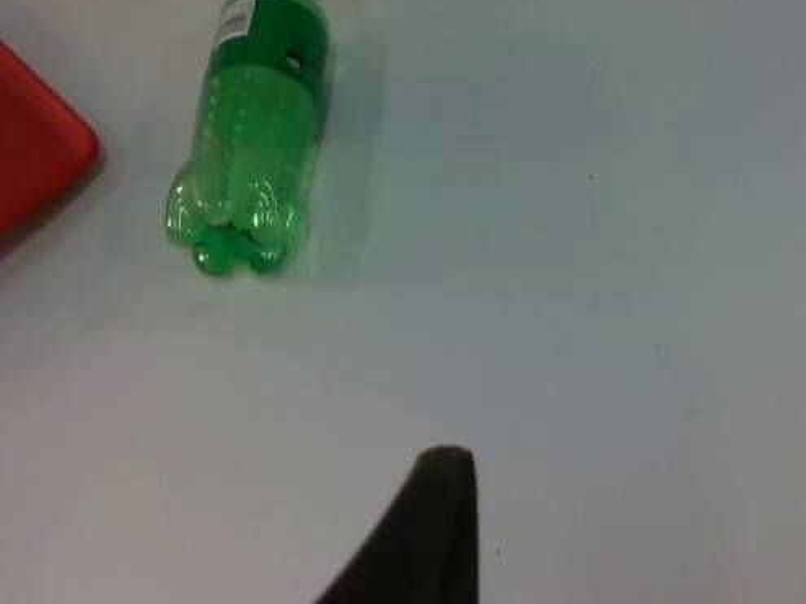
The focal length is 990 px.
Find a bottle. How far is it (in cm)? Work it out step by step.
Position in the image: (240, 188)
Opposite edges: (202, 89), (318, 123)
Apparent span = sqrt((318 - 202)^2 + (123 - 89)^2) = 121 px
Physical span ≈ 6.0 cm
Distance = focal length * physical span / apparent span = 990 * 6.0 / 121 = 49.1 cm
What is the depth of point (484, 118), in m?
0.561
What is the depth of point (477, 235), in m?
0.506
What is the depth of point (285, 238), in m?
0.477
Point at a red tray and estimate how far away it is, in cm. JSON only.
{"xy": [49, 147], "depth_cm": 55.0}
